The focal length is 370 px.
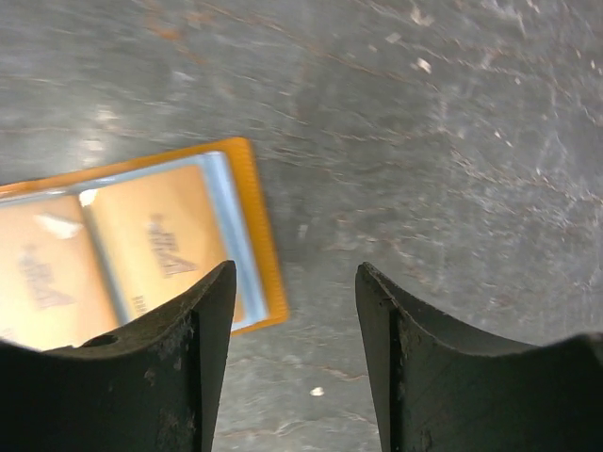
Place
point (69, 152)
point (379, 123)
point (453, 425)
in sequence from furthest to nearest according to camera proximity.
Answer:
point (379, 123) > point (69, 152) > point (453, 425)

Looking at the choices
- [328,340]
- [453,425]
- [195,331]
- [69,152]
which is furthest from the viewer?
[328,340]

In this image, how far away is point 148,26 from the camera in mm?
170

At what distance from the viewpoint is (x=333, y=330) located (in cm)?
22.5

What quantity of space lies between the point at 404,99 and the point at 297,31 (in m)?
0.07

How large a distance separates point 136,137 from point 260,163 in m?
0.06

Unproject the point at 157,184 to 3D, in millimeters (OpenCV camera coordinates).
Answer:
(-70, -21, 180)

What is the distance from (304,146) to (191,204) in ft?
0.22

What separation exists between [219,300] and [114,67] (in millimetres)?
126

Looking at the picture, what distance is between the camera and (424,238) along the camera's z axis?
0.23 meters

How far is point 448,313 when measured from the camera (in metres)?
0.24

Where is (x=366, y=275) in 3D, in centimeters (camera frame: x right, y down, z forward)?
(2.3, 1.7, 12.8)

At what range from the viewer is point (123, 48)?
6.66 inches

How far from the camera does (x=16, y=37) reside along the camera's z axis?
0.16 metres

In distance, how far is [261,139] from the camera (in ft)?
0.63

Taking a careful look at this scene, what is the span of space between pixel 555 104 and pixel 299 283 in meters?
0.19

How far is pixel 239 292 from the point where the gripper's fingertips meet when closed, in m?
0.06

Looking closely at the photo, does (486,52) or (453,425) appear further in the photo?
(486,52)

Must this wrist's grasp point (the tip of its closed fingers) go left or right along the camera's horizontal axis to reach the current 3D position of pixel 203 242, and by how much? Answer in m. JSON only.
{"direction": "left", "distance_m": 0.047}

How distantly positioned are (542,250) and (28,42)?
1.027 feet

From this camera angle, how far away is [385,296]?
0.10 m

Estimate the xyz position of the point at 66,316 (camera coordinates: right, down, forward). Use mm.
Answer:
(-114, 44, 178)

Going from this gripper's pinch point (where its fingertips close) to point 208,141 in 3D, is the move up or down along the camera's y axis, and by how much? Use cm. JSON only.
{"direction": "up", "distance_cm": 6.1}

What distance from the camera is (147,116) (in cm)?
17.7

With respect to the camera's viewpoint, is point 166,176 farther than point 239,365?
No

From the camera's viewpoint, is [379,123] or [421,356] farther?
[379,123]

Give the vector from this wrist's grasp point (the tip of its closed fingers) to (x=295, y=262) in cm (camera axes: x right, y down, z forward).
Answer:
(0.0, 0.2, 6.0)
